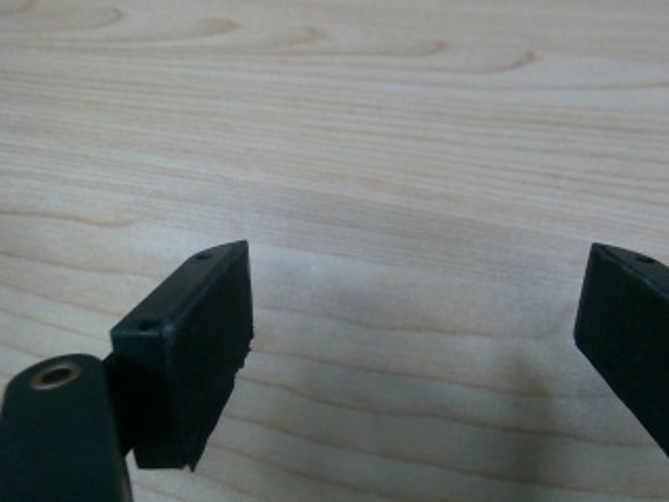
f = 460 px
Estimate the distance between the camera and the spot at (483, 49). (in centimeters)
16.6
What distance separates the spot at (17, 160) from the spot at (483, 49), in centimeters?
16.9
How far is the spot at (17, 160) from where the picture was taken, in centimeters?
16.2
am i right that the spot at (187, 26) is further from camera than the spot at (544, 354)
Yes
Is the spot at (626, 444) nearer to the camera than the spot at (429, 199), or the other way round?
spot at (626, 444)
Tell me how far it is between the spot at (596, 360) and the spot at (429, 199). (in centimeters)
6.4
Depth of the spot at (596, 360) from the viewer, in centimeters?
9.7
